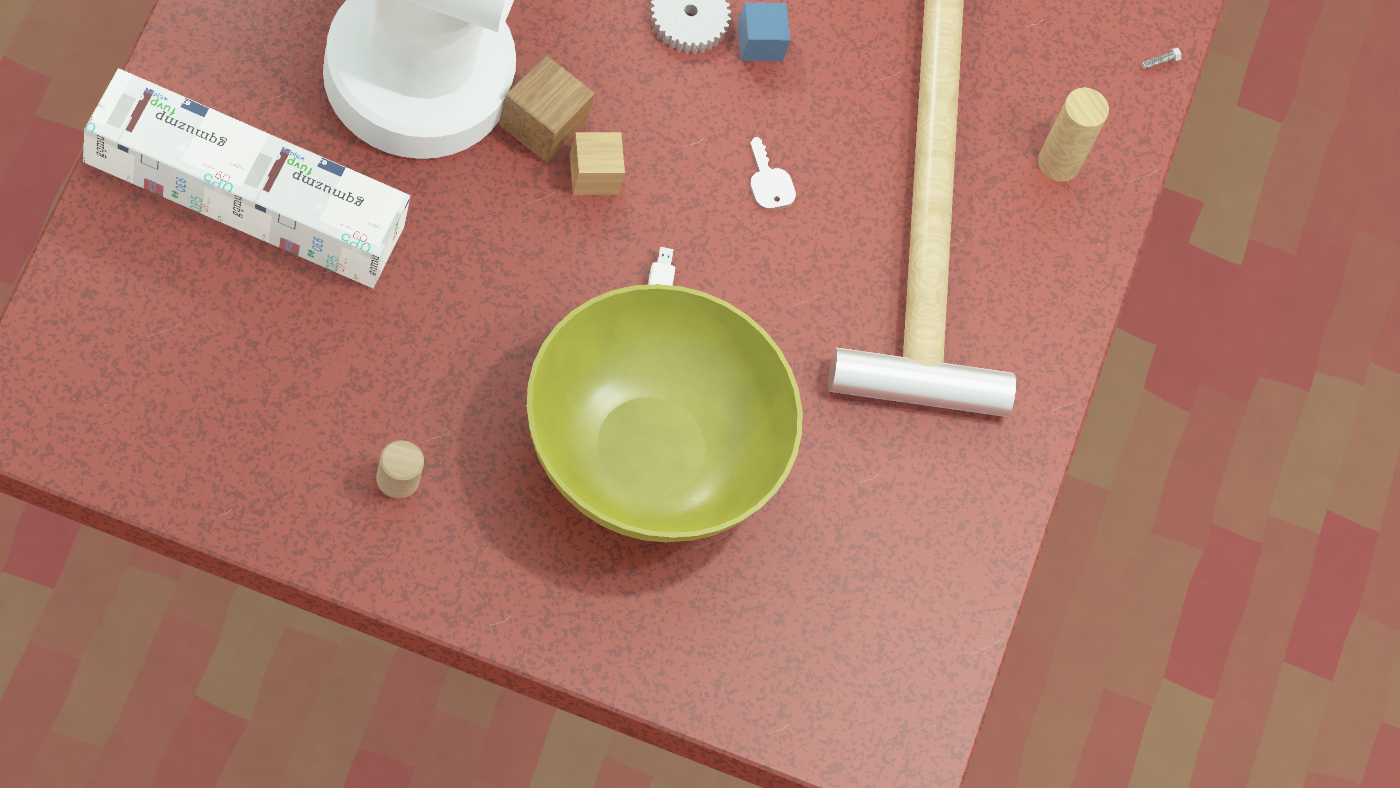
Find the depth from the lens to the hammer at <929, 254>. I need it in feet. 7.9
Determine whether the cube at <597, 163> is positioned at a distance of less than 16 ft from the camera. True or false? True
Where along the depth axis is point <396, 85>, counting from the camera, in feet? 7.8
